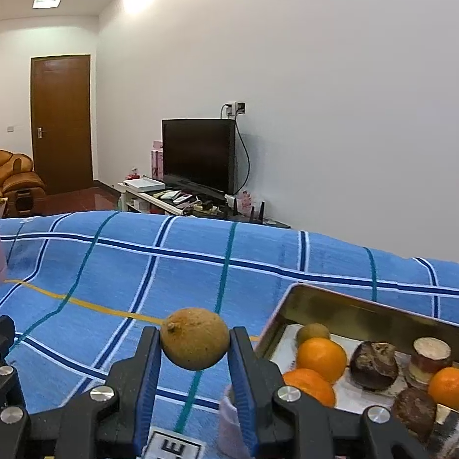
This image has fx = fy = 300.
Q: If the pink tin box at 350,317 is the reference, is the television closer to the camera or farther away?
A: farther
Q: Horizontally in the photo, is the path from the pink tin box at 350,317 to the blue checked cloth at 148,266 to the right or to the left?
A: left
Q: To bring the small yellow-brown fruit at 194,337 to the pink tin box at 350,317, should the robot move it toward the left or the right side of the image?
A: right
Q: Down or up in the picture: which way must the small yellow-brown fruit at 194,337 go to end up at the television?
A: up
